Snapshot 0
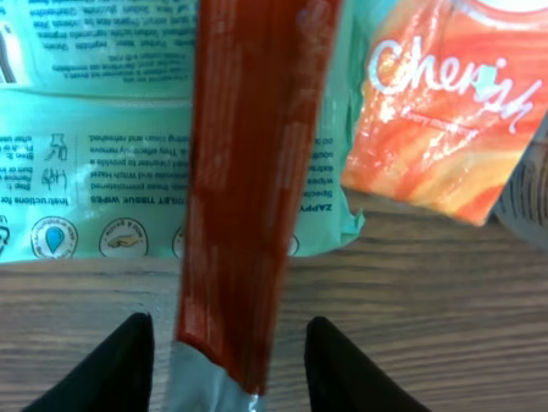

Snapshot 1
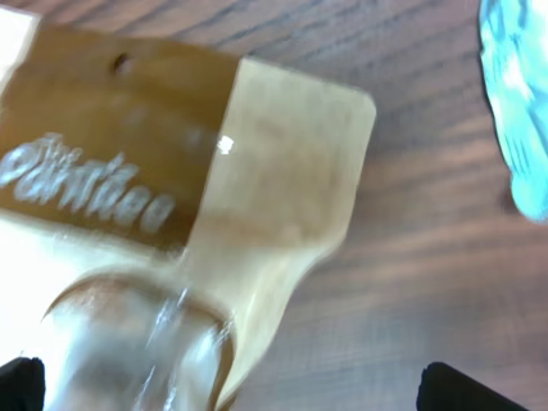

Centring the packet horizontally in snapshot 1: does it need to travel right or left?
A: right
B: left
A
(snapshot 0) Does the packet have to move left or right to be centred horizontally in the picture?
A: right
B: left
B
